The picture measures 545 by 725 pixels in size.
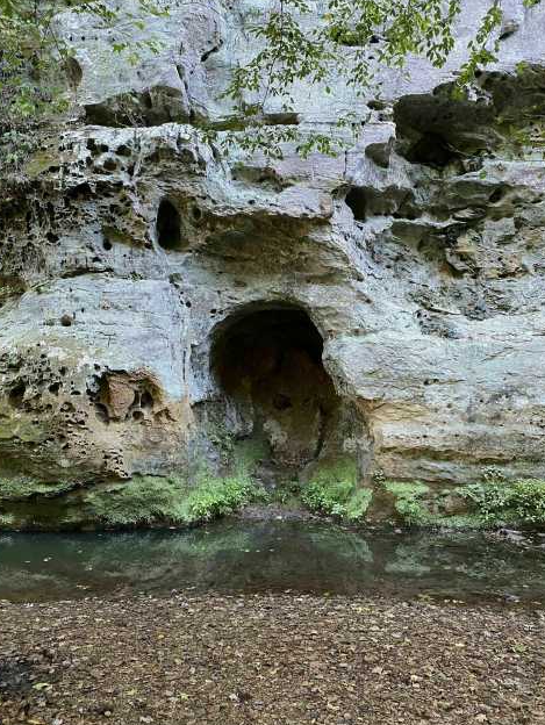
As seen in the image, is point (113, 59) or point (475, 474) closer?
point (475, 474)

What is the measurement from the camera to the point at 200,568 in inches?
260

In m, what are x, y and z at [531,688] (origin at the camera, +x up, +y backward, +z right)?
(-2.17, -3.52, 1.72)

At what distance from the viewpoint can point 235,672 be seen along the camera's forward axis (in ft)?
12.4

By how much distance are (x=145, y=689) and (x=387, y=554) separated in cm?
437

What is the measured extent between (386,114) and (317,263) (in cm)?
354

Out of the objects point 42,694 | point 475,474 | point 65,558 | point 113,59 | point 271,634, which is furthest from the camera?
point 113,59

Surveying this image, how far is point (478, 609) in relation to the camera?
518 centimetres

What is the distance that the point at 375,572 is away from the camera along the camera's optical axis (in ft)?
21.1

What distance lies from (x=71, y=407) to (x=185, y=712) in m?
5.67

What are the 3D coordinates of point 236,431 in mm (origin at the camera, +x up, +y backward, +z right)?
(-1435, -11003, -747)

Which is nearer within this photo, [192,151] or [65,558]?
[65,558]

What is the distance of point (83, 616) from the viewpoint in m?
4.99

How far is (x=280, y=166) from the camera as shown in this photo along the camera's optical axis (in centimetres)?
984

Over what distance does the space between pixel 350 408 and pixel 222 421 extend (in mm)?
2633

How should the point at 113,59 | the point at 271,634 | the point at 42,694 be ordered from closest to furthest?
1. the point at 42,694
2. the point at 271,634
3. the point at 113,59

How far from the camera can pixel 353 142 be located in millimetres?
10135

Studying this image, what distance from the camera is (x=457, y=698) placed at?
3.38m

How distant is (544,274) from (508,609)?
720 cm

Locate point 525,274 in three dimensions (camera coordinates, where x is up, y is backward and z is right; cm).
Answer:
(172, -1038, 497)

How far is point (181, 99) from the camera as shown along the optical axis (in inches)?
410

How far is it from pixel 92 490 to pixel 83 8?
622 centimetres

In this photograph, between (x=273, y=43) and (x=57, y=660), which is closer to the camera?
(x=57, y=660)
